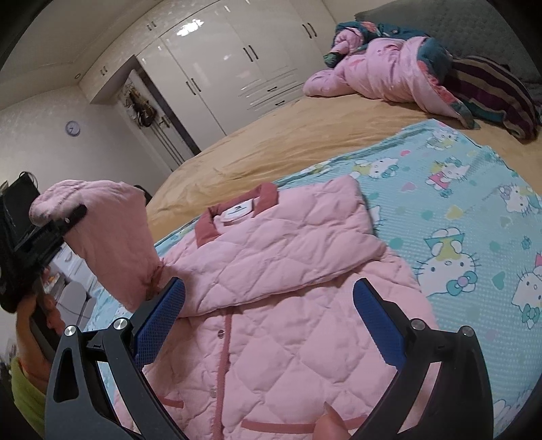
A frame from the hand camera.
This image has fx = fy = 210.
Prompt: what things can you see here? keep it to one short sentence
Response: a pink jacket on a blue cartoon-print sheet, a bundled pink and teal quilt, a striped pillow, white cabinets and black gripper parts.

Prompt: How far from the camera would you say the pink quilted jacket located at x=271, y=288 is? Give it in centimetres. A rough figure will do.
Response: It's roughly 27 centimetres from the lens.

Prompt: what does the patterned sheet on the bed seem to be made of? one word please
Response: fabric

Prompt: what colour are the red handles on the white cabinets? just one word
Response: black

